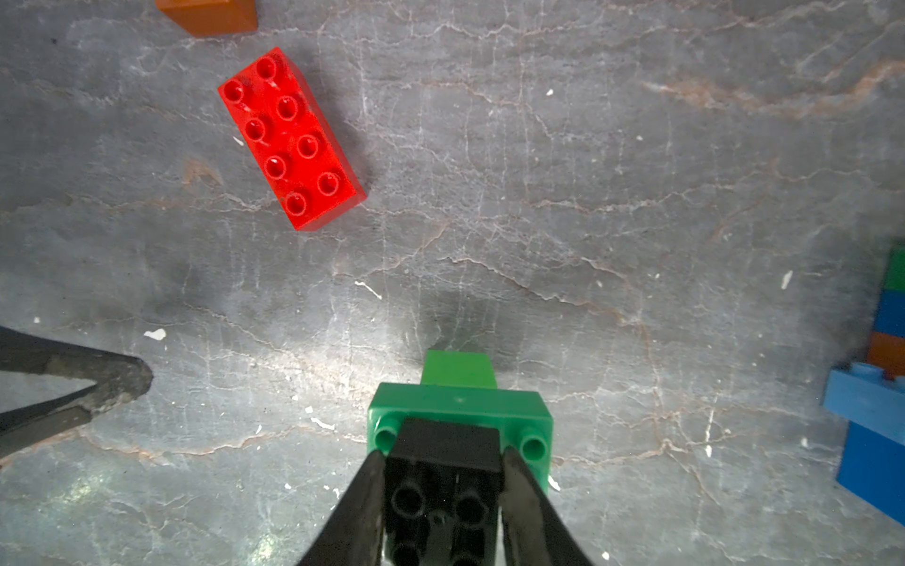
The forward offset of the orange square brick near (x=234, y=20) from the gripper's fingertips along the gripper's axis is 11 centimeters.
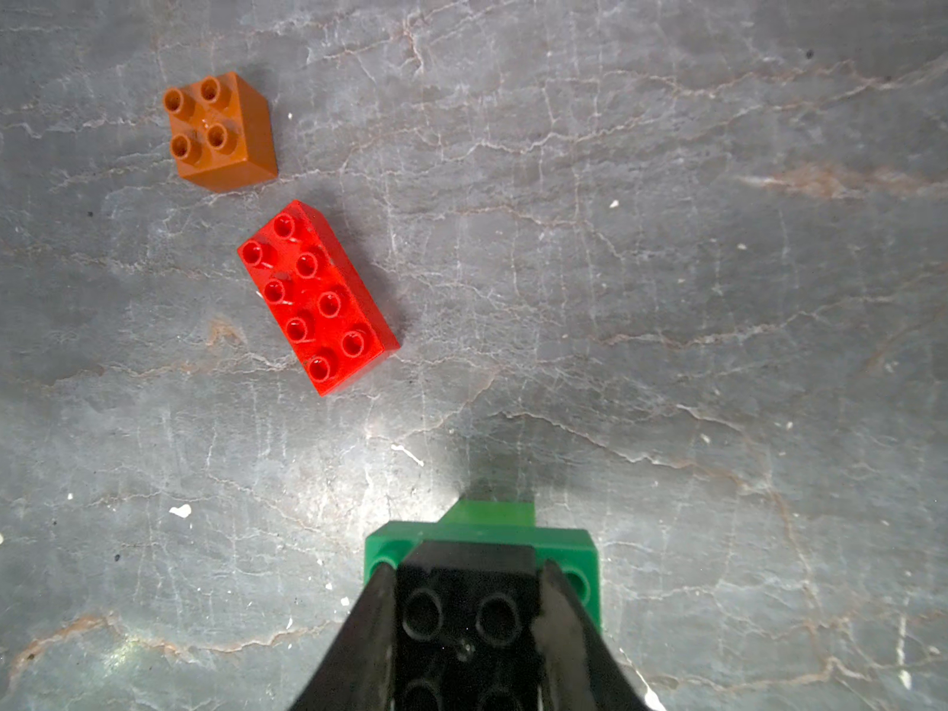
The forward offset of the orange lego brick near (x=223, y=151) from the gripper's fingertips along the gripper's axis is 10 centimeters.
